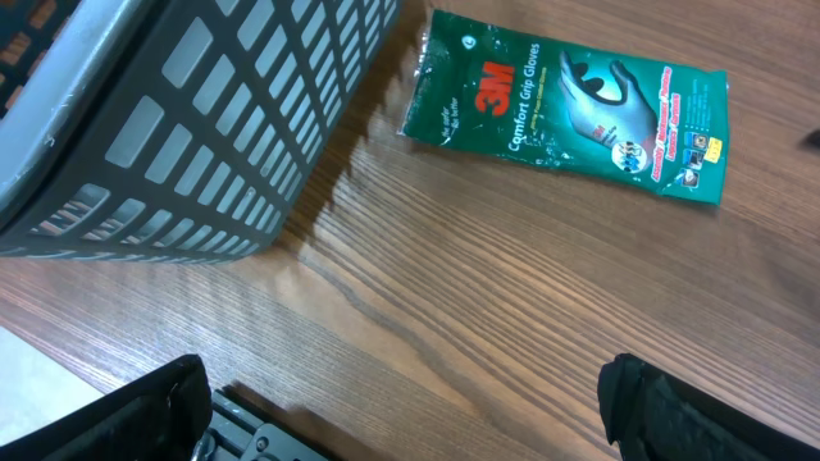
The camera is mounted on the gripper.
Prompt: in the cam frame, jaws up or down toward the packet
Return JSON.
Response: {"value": "up"}

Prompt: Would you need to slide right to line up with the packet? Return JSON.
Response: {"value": true}

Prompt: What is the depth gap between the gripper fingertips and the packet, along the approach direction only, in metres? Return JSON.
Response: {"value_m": 0.327}

